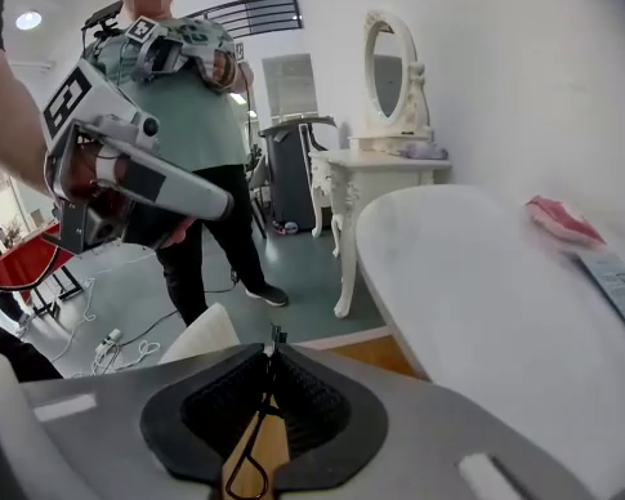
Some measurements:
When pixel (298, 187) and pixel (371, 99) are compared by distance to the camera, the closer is pixel (371, 99).
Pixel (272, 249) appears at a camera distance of 1.75 m.
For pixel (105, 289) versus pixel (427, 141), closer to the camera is pixel (427, 141).
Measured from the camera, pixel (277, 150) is 1.63 m away.
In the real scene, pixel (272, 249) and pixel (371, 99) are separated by 1.40 m, point to point.
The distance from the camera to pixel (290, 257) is 1.62 m.
